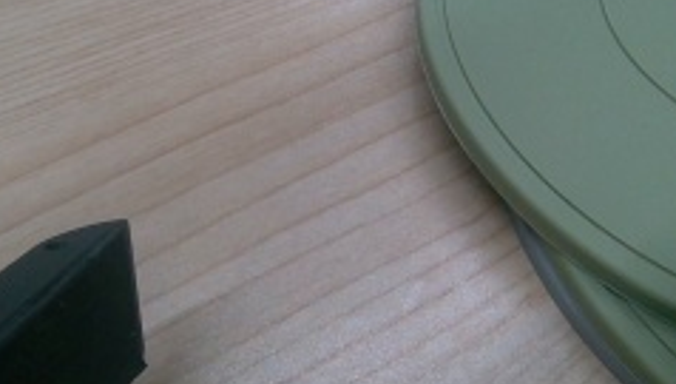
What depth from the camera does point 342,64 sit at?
144 millimetres

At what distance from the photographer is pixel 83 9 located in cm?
15.3

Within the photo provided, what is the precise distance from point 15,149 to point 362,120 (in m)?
0.07

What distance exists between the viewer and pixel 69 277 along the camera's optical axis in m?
0.07

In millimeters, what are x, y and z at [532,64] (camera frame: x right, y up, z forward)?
(36, 23, 111)

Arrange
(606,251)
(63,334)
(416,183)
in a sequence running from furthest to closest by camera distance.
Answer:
(416,183)
(606,251)
(63,334)

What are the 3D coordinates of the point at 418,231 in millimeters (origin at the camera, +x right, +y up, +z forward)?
(16, -8, 121)

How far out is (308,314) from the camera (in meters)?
0.11

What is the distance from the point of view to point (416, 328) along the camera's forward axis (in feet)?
0.36

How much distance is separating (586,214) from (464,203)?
0.082 feet

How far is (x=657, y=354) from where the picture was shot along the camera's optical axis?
9.8cm

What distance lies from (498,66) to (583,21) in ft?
0.08

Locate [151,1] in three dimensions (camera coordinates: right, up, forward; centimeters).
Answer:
(-4.6, 4.7, 15.5)

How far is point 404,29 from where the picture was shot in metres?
0.15

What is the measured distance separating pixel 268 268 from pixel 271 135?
31 millimetres

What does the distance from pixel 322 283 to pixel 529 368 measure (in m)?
0.04

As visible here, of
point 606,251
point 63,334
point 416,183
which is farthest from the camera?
point 416,183

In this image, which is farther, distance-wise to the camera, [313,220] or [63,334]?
[313,220]

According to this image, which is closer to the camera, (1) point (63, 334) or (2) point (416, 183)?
(1) point (63, 334)

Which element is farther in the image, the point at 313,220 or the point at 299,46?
the point at 299,46

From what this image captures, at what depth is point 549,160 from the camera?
0.373 ft

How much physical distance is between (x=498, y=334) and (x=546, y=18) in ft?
0.20

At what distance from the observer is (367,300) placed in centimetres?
11.4
